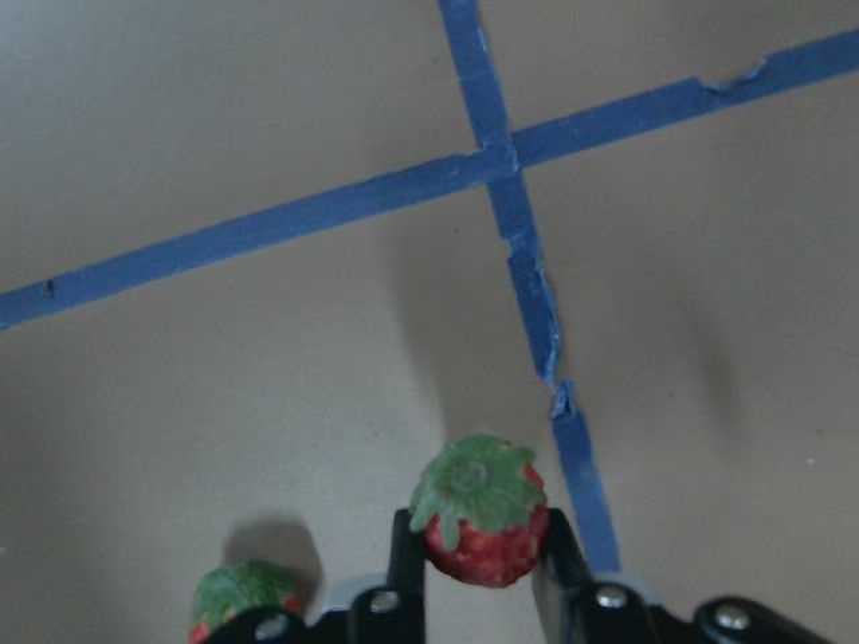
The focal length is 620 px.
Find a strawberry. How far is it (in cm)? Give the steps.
Position in the image: (478, 499)
Edge pixels: (457, 578), (503, 440)
Size in pixels = √((503 - 457)² + (578 - 440)²) = 145 px
Actual size ≈ 3.3 cm
Depth = focal length × actual size / size in pixels = 620 × 3.3 / 145 = 14.1 cm
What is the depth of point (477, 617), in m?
0.184
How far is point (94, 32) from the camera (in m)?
0.173
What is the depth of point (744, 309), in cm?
16.5
